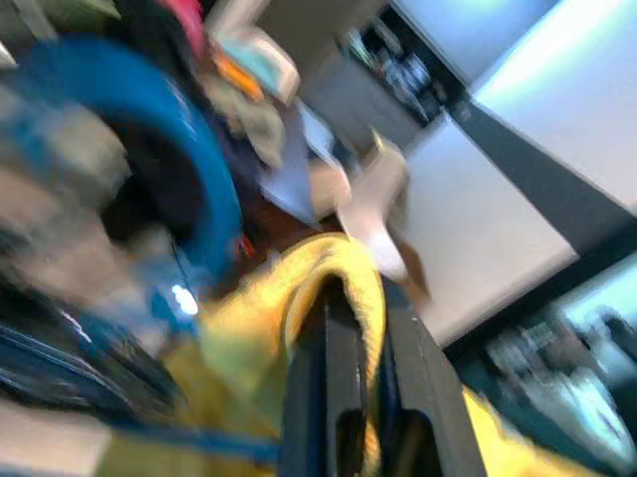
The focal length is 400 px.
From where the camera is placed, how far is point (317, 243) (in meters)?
0.092

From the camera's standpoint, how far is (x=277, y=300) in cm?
9.6

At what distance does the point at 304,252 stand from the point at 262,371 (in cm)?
3.2

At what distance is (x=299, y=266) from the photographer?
0.093 meters

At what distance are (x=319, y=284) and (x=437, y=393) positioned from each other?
0.099 ft

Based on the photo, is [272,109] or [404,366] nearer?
[404,366]

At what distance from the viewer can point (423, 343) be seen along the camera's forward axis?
77 millimetres

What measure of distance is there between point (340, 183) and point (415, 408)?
93.1 cm

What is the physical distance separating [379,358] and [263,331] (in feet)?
0.112

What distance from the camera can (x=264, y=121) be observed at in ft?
2.671

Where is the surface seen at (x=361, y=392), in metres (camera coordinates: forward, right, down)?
(0.068, 0.007, 0.027)

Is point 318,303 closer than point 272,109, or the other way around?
point 318,303

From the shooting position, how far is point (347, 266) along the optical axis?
0.083m

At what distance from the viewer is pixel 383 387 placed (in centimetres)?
7.0

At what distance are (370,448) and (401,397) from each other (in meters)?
0.011

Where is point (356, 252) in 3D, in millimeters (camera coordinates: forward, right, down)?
(87, 8, 5)

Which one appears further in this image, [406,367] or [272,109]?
[272,109]

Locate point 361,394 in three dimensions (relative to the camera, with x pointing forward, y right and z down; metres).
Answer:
(0.068, 0.007, 0.028)

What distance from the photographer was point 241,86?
2.992ft

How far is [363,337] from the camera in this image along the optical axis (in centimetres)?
7.6

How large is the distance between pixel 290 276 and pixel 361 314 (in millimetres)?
24
